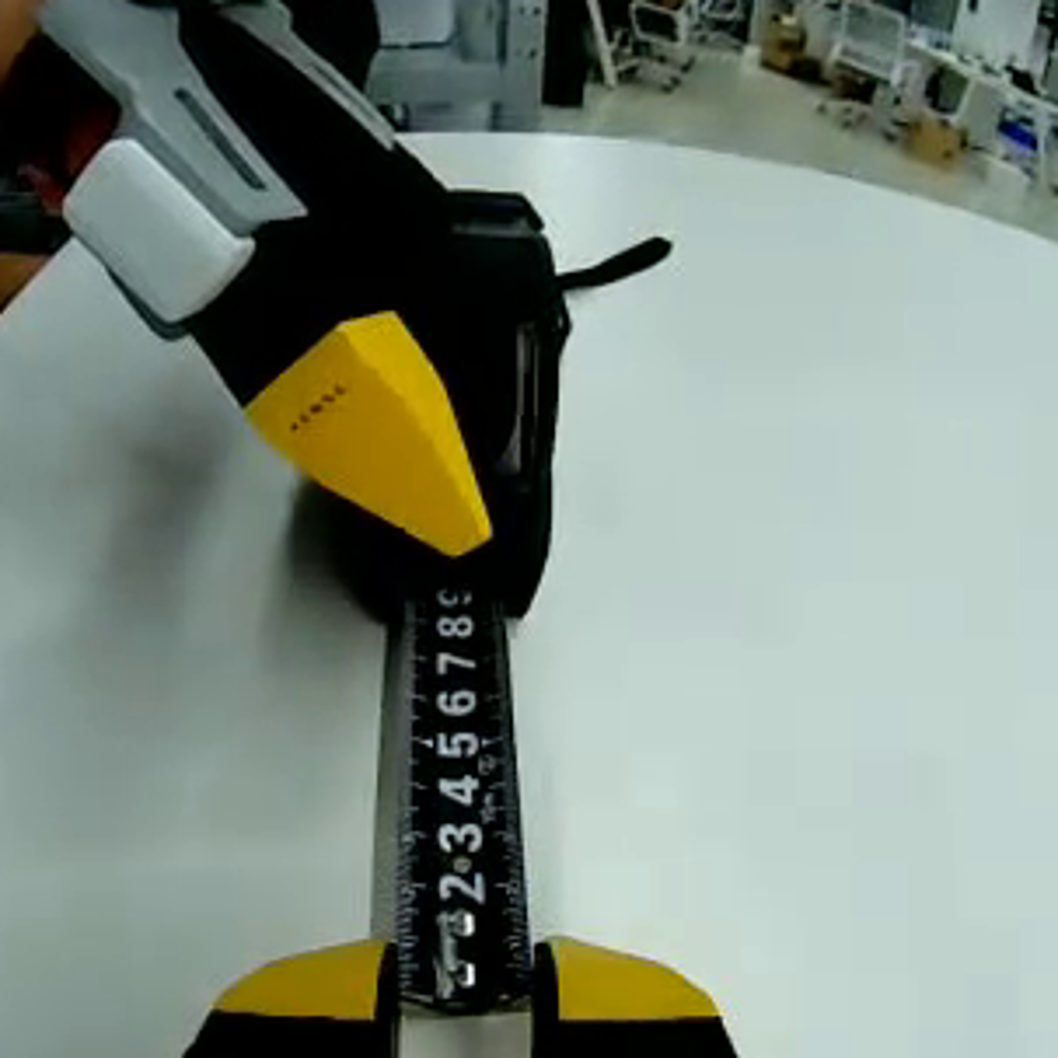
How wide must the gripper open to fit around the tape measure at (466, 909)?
0.021 meters
